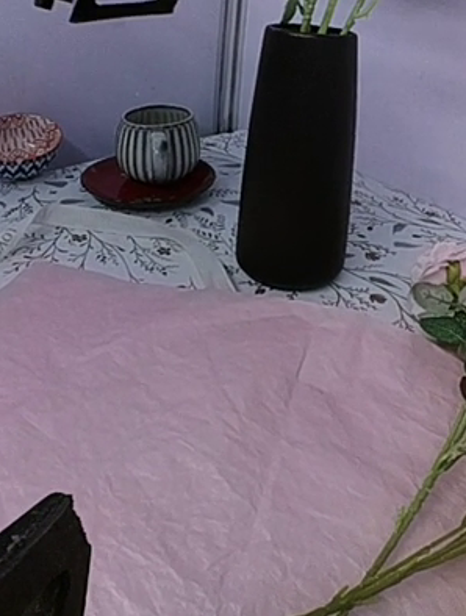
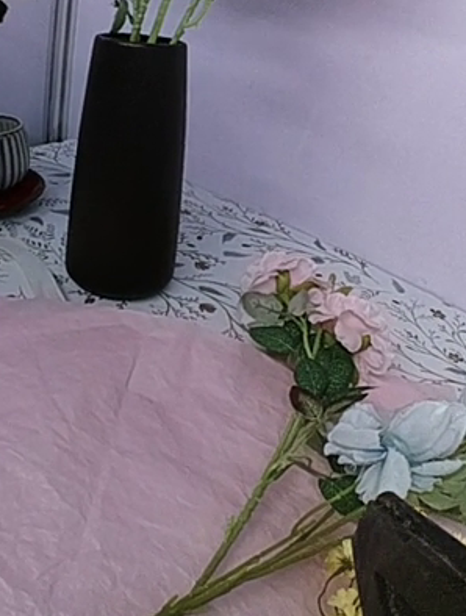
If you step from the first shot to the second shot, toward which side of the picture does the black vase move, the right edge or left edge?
Left edge.
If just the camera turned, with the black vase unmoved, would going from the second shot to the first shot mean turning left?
Yes.
